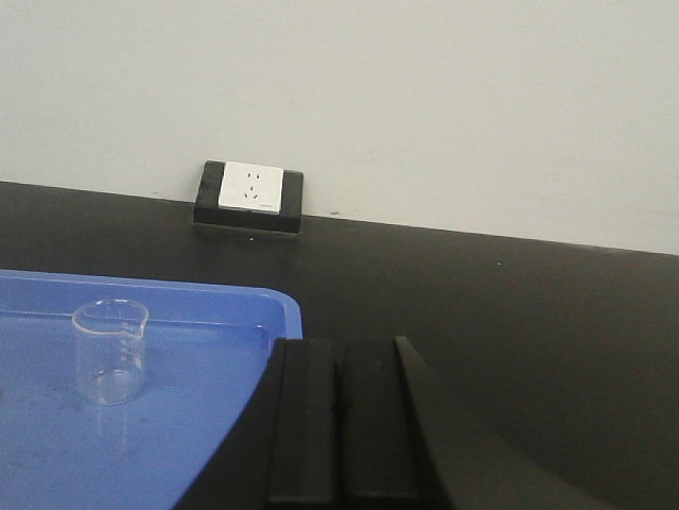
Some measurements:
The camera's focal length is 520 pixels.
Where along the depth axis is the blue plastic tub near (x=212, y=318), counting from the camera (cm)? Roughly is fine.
48 cm
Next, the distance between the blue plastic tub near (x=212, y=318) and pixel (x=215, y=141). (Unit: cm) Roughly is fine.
36 cm
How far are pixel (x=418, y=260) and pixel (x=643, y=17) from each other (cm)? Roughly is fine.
47 cm
